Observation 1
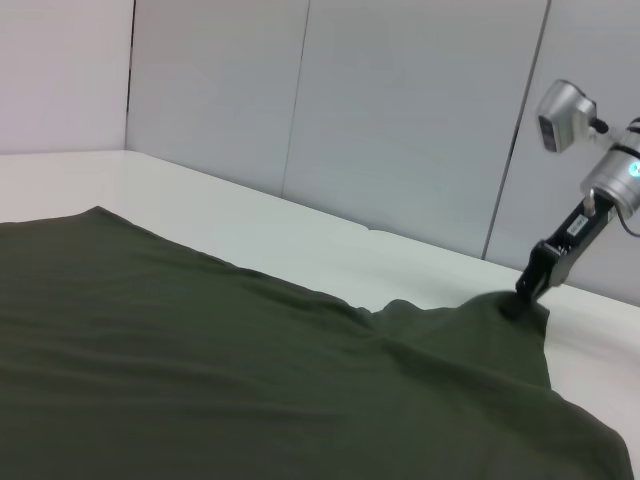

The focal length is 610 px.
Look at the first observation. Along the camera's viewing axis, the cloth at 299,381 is 47.9 centimeters out.
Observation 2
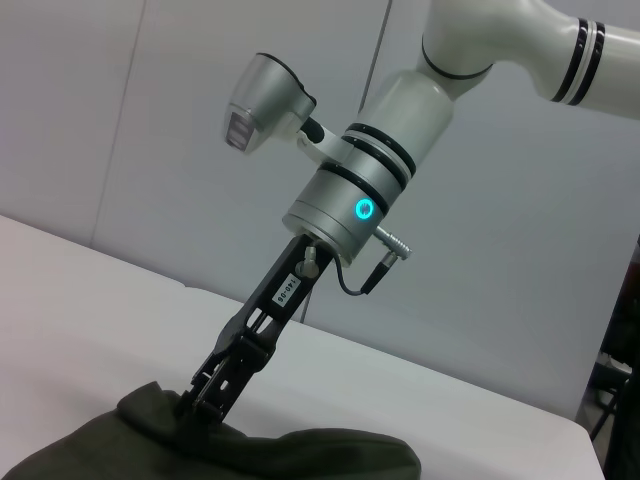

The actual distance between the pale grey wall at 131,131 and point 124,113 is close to 2.9 centimeters.
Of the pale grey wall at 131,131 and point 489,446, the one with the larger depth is the pale grey wall at 131,131.
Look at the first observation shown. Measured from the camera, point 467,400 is 48.8 centimeters away.
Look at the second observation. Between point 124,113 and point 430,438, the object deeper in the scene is point 124,113.
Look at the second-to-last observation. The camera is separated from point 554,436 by 45.6 centimeters.
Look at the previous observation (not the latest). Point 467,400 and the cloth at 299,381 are 13.5 centimeters apart.
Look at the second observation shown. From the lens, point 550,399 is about 78.9 centimeters away.
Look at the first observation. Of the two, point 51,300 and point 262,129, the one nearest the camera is point 51,300.
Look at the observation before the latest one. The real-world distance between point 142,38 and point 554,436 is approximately 99.1 centimeters.
